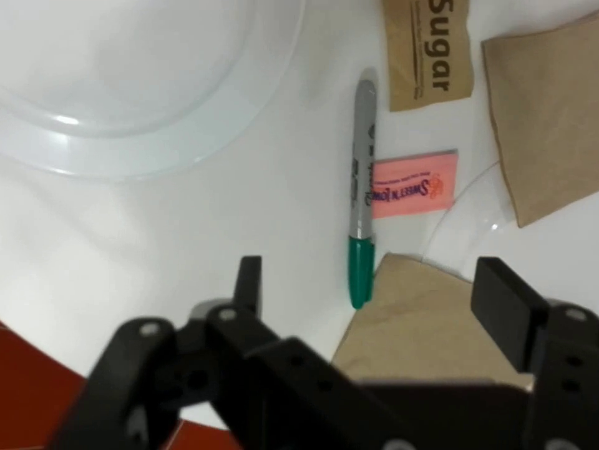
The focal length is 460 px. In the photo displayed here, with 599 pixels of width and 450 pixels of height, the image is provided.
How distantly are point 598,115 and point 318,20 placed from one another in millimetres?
178

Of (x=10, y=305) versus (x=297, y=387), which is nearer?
(x=297, y=387)

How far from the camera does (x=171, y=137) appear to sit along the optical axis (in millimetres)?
225

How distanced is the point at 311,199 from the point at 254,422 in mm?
168

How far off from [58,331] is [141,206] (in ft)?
0.295

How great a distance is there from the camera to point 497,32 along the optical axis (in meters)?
0.245

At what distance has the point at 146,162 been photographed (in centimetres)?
22.7

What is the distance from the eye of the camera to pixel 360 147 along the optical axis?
247 millimetres

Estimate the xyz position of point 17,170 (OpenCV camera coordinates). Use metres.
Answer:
(-0.135, -0.026, 0.215)

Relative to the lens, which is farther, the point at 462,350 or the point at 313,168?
the point at 462,350

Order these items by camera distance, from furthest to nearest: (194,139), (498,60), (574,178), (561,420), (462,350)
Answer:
(462,350) > (574,178) > (498,60) > (194,139) > (561,420)

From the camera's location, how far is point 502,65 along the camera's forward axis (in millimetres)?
251

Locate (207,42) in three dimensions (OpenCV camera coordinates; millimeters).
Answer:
(-43, -85, 211)

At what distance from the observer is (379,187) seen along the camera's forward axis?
0.864 feet

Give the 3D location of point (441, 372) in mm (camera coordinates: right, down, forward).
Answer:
(100, 104, 328)

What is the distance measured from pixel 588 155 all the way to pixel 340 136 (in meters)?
0.156

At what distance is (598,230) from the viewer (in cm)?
30.7

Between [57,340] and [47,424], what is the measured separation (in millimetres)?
379

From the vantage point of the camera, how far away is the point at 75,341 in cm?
25.9

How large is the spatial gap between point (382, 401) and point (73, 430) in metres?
0.056

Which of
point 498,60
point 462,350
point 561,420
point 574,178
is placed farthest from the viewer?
point 462,350

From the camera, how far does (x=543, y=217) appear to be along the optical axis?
10.95 inches
